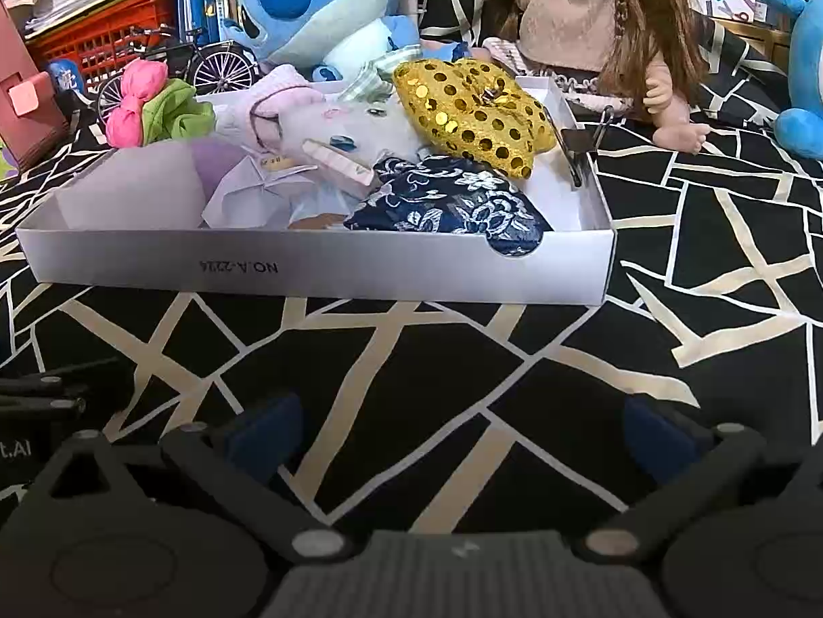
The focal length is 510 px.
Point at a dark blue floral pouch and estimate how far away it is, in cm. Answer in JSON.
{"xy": [437, 194], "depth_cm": 20.2}
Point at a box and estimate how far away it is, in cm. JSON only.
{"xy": [384, 265], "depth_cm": 19.1}
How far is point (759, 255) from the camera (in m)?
0.229
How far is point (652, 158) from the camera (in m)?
0.321
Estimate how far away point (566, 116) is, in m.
0.300
